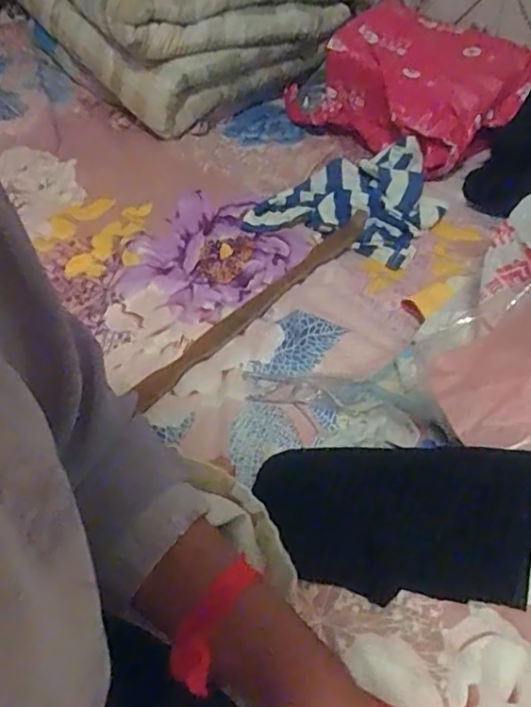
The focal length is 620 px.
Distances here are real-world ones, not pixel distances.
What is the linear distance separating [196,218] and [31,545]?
2.477ft

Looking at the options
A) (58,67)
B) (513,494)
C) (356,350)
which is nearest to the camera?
(513,494)

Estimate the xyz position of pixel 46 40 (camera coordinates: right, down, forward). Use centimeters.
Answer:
(-45.9, -65.8, 132.0)

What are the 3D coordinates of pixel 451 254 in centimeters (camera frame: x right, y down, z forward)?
(23.9, -12.8, 79.2)

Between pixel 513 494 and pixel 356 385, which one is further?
pixel 356 385

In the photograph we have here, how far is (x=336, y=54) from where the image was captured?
39.20 inches

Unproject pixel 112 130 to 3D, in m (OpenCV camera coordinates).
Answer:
(-0.280, -0.409, 1.149)

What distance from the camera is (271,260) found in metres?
0.810

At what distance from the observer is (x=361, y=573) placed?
0.489m

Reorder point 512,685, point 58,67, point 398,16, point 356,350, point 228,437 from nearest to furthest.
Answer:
point 512,685 < point 228,437 < point 356,350 < point 398,16 < point 58,67

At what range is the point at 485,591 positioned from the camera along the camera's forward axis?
47.1cm

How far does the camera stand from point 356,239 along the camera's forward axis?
0.834m

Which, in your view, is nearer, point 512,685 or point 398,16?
point 512,685

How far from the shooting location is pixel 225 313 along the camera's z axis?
2.446 ft

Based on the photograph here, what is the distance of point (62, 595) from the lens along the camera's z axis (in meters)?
0.197

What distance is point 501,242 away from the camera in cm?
60.0

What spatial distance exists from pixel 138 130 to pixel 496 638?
99.2 centimetres

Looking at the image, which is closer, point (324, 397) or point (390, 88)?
point (324, 397)

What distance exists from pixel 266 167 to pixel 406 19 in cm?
37.1

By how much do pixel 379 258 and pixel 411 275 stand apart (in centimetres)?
6.1

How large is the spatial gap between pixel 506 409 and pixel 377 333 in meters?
0.221

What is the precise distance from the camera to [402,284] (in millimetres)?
752

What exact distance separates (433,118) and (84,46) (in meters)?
0.692
